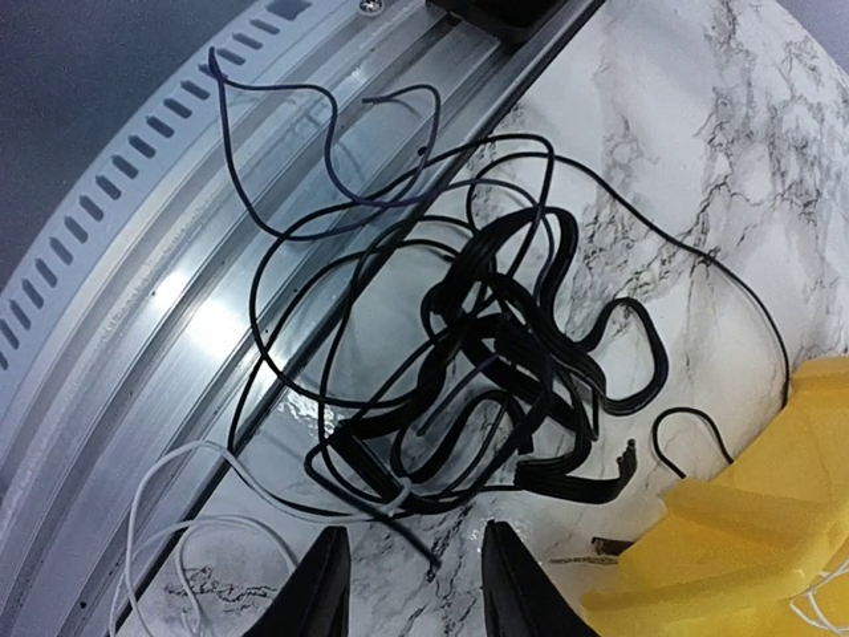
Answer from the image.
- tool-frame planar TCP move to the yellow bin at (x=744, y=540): right by 9.3cm, then down by 1.1cm
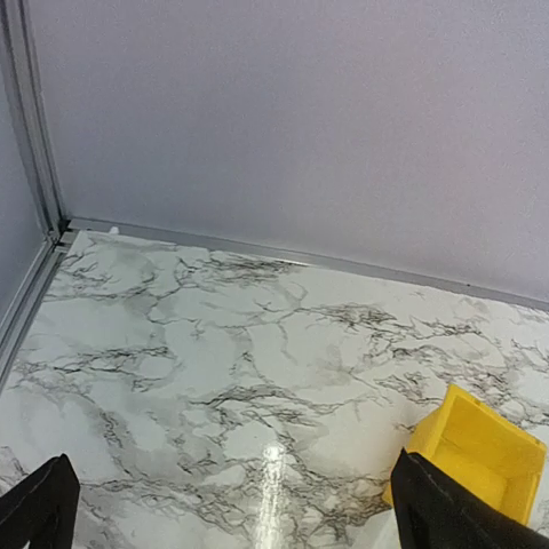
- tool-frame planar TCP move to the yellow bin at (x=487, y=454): right by 27.5cm, then down by 21.7cm
